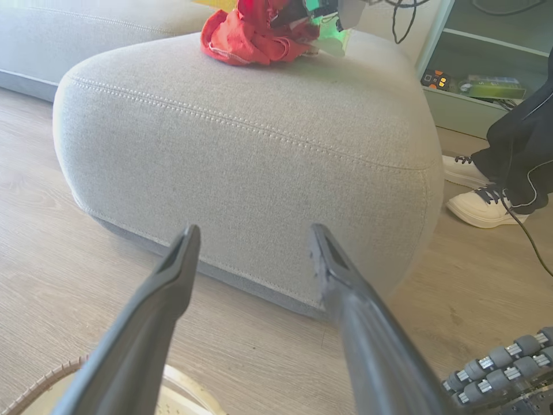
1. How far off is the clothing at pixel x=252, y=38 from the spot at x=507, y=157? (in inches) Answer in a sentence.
That's roughly 33.8 inches.
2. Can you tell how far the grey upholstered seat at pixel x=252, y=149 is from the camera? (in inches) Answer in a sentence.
That's 12.6 inches.
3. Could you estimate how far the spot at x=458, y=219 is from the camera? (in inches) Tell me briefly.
Estimated at 33.8 inches.
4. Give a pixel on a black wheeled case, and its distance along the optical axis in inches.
This image doesn't seem to have a black wheeled case in it.
